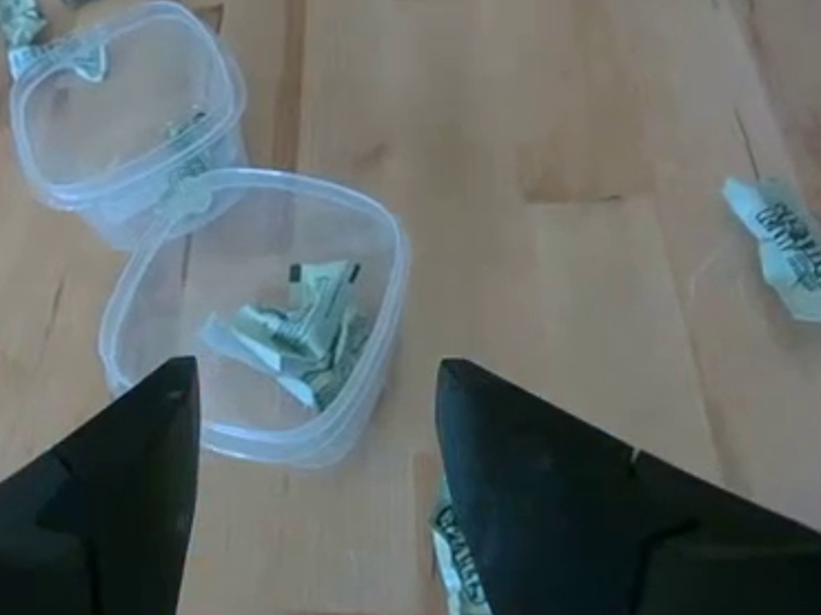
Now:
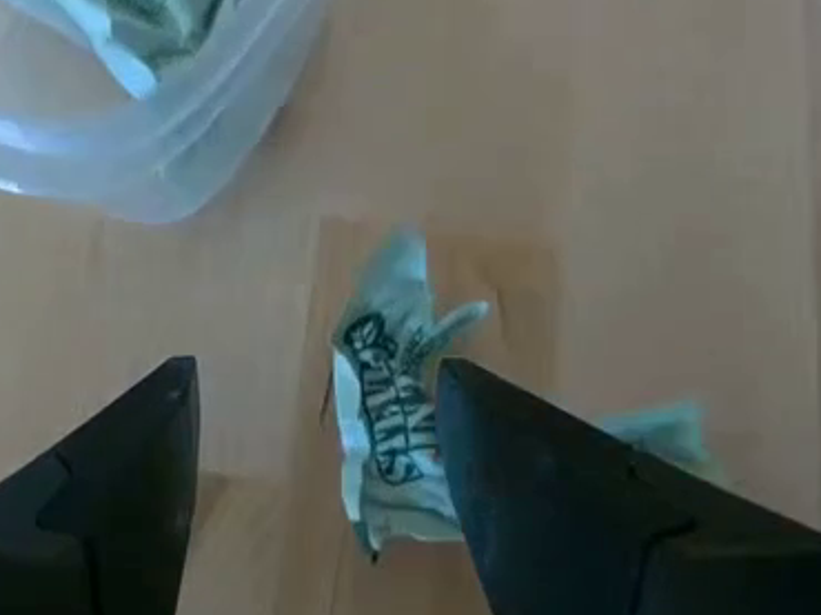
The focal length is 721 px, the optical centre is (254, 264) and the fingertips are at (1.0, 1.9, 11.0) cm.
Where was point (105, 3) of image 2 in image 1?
[273, 345]
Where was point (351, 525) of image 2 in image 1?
out of view
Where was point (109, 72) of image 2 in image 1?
[284, 387]
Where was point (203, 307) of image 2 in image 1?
[353, 513]
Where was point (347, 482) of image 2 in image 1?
[452, 606]
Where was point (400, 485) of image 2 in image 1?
[482, 604]
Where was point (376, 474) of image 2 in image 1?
[467, 599]
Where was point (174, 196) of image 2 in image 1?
[330, 454]
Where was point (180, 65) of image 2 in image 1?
[320, 378]
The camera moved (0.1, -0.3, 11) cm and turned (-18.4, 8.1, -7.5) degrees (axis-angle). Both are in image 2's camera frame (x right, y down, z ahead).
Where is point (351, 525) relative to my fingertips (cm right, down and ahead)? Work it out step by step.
In image 1: out of view, so can't triangulate
Depth by eye ≈ 11.9 cm
Right of the camera = (x - centre x) × depth / focal length = (351 - 254) × 11.9 / 721 = 1.6 cm
Down from the camera = (y - centre y) × depth / focal length = (525 - 264) × 11.9 / 721 = 4.3 cm
From the fingertips = (right, down, depth) - fingertips = (1.6, 4.3, 11.9) - (1.0, 1.9, 11.0) = (0.6, 2.4, 0.9) cm
Is that point where the fingertips would close? no
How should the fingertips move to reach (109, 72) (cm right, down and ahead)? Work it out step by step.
In image 1: (284, 387)
Lens distortion: small
With the camera's turn undone = (284, 387) rotated by (18.4, -8.1, 7.5) degrees = (180, 150)
Shift in y = 150 - 72 = 78 px
Pixels from centre = 150 - 264 = -114 px
Depth = (focal length × move down - pixels from centre × move ahead) / shift = (721 × (-0.3) - (-114) × 11) / 78 = (-216.3 - (-1254)) / 78 = 1037.7 / 78 = 13.3 cm
Right of the camera = (x - centre x) × depth / focal length = (109 - 254) × 13.3 / 721 = -2.7 cm
Down from the camera = (y - centre y) × depth / focal length = (72 - 264) × 13.3 / 721 = -3.5 cm
From the fingertips = (right, down, depth) - fingertips = (-2.7, -3.5, 13.3) - (1.0, 1.9, 11.0) = (-3.7, -5.4, 2.3) cm
Is that point where the fingertips would close? no
